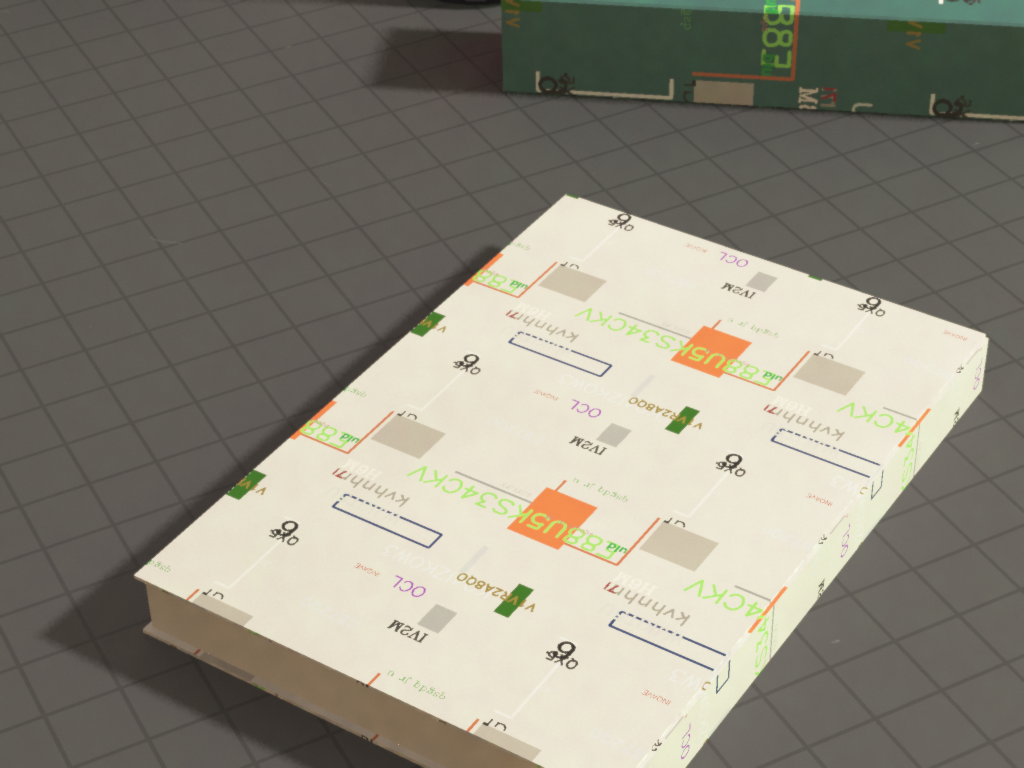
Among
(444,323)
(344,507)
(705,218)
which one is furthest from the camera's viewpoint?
(705,218)

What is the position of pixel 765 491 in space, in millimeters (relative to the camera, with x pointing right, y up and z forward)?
(64, -27, 579)

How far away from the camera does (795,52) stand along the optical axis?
750 millimetres

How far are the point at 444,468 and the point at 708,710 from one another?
0.10 m

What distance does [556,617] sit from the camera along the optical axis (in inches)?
21.43

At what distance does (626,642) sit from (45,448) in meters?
0.18

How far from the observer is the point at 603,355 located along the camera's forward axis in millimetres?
626

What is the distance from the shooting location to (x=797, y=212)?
2.343 feet

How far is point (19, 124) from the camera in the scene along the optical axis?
0.77 metres

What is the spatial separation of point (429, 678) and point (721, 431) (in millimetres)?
116

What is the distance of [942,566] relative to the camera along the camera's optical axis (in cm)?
58.4

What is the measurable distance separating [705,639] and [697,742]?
0.02 metres

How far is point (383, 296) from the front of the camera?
2.240 feet

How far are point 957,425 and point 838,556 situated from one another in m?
0.07

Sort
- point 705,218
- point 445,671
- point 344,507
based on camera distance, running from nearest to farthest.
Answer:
point 445,671
point 344,507
point 705,218

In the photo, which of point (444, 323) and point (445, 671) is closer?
point (445, 671)

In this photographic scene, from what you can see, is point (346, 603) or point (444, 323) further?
point (444, 323)

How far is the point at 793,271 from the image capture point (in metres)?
0.66

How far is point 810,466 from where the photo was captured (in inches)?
23.10

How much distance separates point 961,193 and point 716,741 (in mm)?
251

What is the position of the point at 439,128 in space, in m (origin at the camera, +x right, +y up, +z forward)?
(-0.024, 0.084, 0.758)

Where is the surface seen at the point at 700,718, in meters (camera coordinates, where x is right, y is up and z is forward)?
(0.044, -0.077, 0.529)
